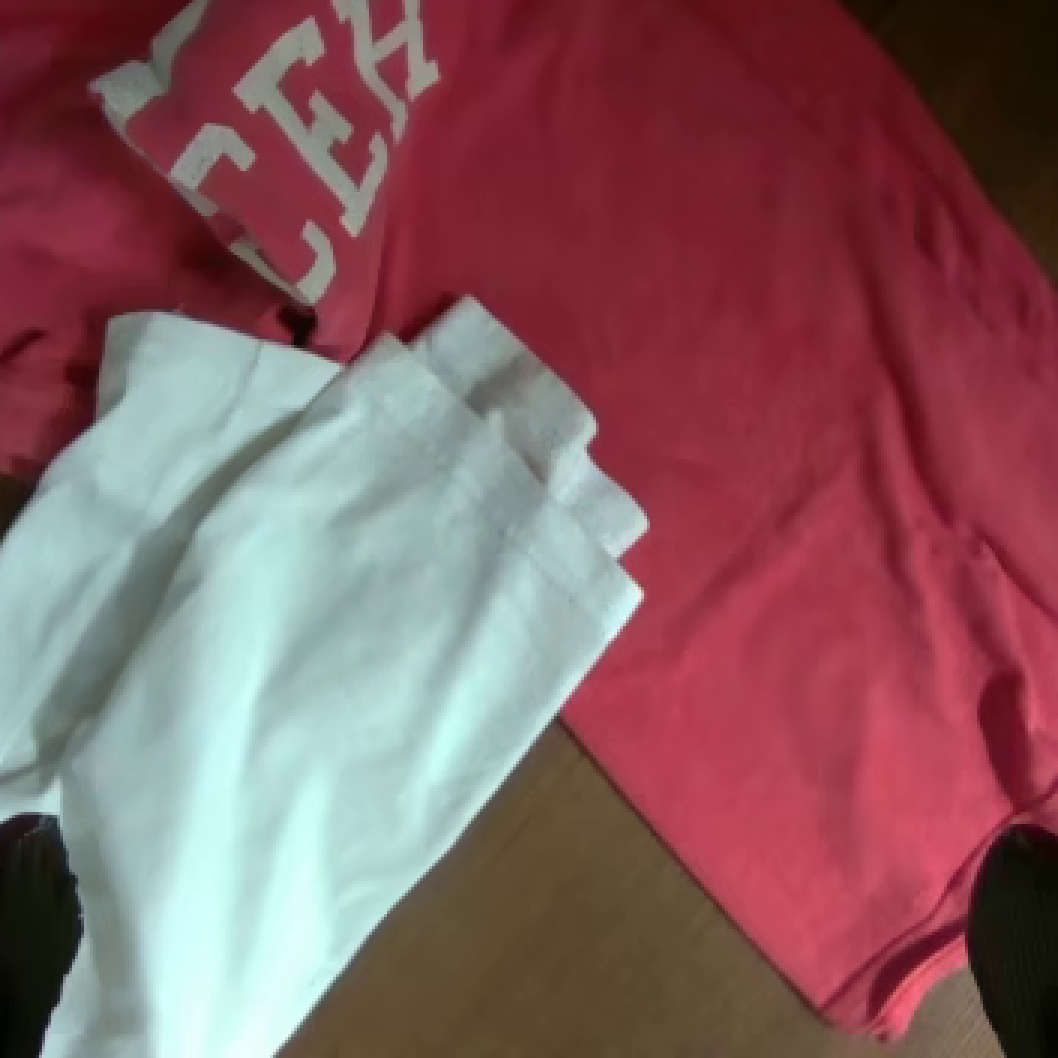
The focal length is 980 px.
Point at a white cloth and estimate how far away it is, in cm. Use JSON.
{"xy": [307, 597], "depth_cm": 30.3}
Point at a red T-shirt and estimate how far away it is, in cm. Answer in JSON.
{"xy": [960, 606], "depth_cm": 35.0}
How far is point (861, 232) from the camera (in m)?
0.341
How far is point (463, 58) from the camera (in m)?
0.320
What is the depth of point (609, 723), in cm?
33.6
